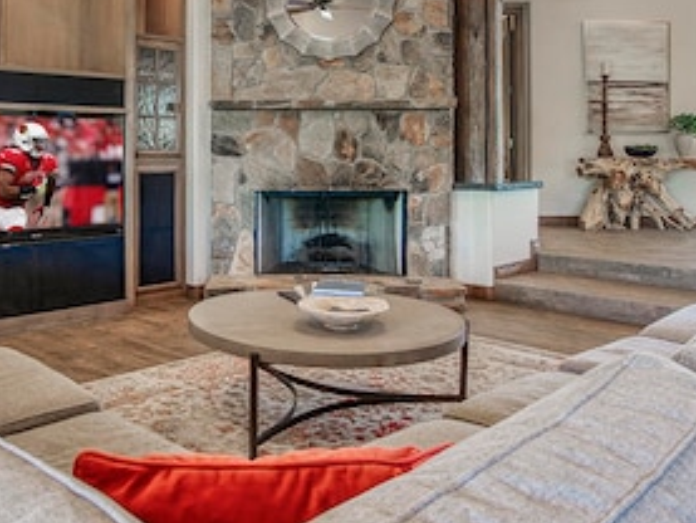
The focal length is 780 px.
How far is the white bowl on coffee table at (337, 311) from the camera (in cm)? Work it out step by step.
Edges: (297, 307), (389, 309)
True size ~ 34.5 cm
Apparent size = sqrt((389 - 297)**2 + (309 - 307)**2) = 92 px
Distance = focal length * true size / apparent size = 780 * 34.5 / 92 = 292.5 cm
